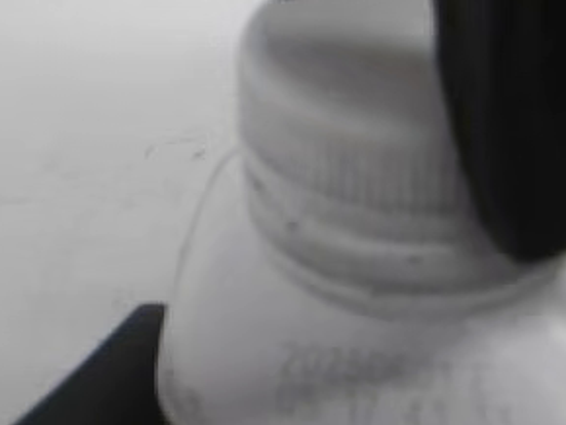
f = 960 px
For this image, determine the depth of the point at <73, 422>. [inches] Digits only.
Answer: 3.8
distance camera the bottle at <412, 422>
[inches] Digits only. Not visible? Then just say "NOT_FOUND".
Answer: 3.8
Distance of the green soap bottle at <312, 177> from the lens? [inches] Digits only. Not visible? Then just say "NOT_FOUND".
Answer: NOT_FOUND
